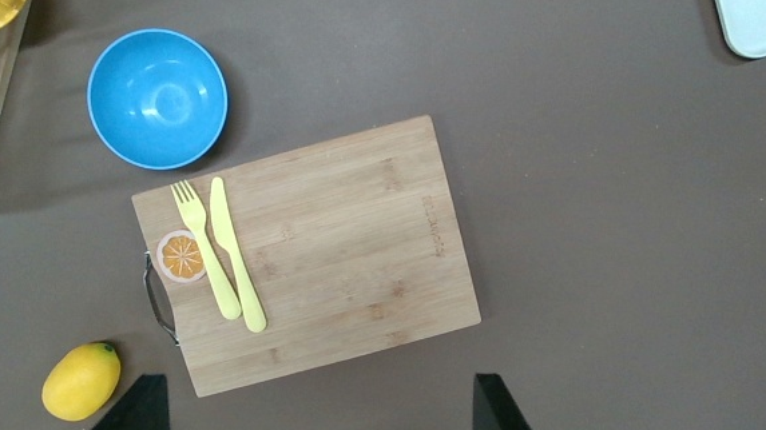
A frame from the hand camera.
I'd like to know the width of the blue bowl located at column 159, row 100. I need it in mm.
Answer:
136 mm.
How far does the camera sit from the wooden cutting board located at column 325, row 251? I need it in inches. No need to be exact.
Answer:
22 in.
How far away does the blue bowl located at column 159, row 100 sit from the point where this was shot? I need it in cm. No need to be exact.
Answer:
54 cm.
